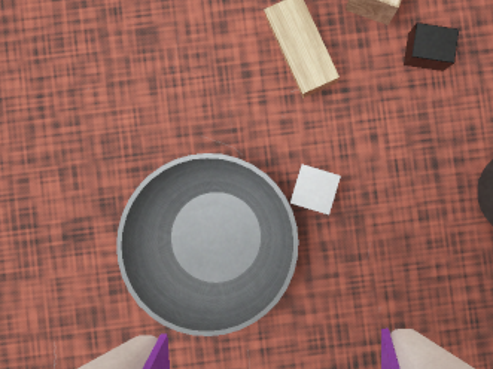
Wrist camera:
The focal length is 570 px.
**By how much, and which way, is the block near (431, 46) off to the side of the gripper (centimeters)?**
8.8cm right

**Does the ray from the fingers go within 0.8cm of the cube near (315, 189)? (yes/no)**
no

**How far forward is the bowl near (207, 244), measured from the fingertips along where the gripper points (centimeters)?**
25.0cm

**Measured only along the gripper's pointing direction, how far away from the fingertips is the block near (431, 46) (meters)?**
0.249m

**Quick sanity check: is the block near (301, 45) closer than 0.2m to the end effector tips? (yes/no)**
no

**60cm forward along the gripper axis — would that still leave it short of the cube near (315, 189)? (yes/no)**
no

